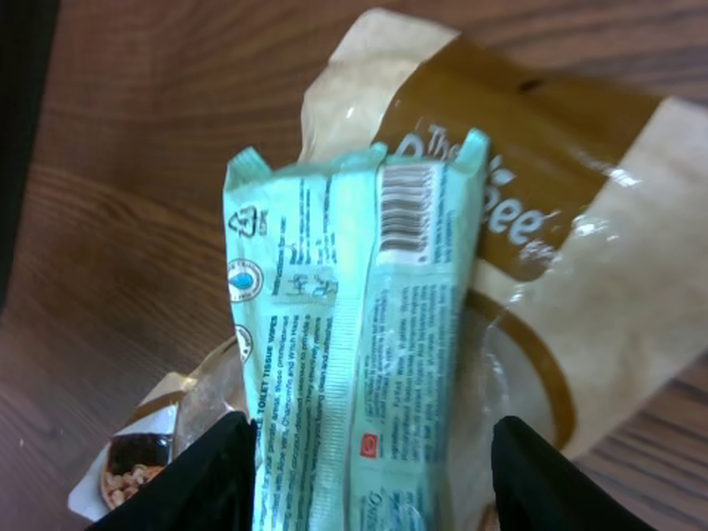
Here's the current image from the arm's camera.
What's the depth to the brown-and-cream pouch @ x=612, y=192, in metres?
0.117 metres
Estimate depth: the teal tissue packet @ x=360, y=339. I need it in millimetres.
120 millimetres
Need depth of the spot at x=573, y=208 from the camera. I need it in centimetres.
11.9 centimetres
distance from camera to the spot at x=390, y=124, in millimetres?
150 millimetres
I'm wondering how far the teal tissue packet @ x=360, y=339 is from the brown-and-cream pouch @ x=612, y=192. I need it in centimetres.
7.4 centimetres
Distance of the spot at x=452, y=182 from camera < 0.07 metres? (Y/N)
N
